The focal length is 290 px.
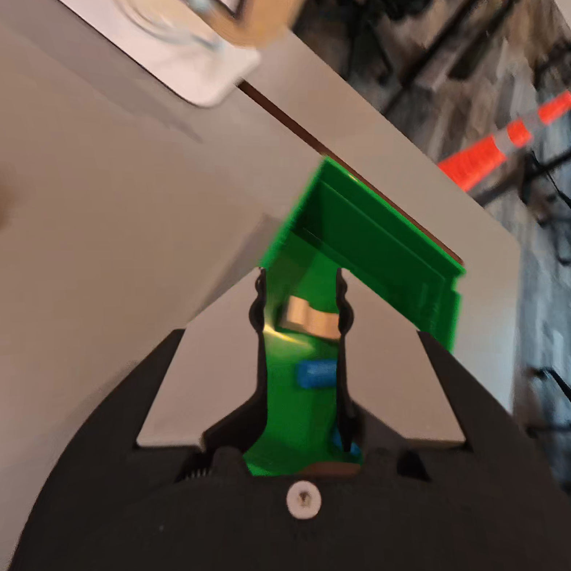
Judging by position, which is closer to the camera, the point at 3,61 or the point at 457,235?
the point at 3,61

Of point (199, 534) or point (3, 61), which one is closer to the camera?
point (199, 534)

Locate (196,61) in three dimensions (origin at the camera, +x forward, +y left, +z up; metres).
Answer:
(0.393, 0.112, 0.283)

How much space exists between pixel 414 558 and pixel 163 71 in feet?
1.544

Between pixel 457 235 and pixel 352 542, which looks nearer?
pixel 352 542

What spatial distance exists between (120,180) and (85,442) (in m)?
0.315

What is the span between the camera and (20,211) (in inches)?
10.80

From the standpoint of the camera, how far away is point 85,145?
12.33 inches

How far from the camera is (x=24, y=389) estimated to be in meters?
0.238

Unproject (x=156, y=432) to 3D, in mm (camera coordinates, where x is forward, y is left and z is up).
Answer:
(64, 28, -32)

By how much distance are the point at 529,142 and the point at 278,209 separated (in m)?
3.387

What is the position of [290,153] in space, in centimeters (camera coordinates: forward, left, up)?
(41.8, -0.9, 18.4)

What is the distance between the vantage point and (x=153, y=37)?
0.378m

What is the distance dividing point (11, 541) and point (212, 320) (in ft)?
0.863

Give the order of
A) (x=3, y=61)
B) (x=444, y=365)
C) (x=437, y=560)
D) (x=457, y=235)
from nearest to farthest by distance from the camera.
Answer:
(x=437, y=560)
(x=444, y=365)
(x=3, y=61)
(x=457, y=235)

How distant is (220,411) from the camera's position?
6.8 cm

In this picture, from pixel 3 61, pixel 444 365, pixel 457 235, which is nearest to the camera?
pixel 444 365

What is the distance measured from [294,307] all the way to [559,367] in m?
2.398

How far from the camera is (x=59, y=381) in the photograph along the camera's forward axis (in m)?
0.248

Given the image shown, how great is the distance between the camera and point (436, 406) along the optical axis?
6.7cm

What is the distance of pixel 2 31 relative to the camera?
0.315 m

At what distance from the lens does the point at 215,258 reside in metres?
0.331
